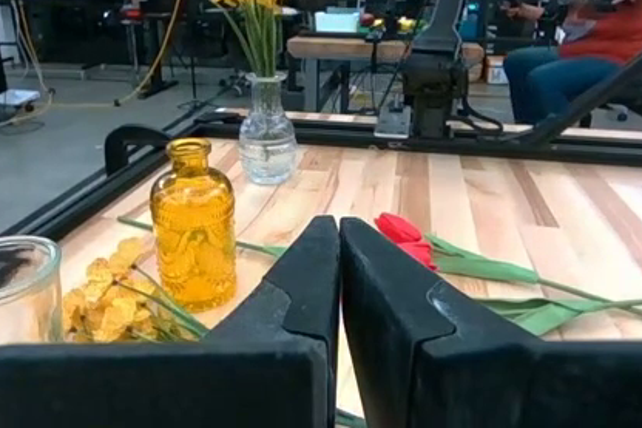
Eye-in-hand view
### how far left right up down to get on the leaf @ column 482, row 268
In inches, please.
Shift it 6.1 inches right and 7.3 inches down.

### How deep is the leaf @ column 482, row 268 relative to the fingertips, in the gripper's pointing direction in inches?
10.9 inches from the fingertips.

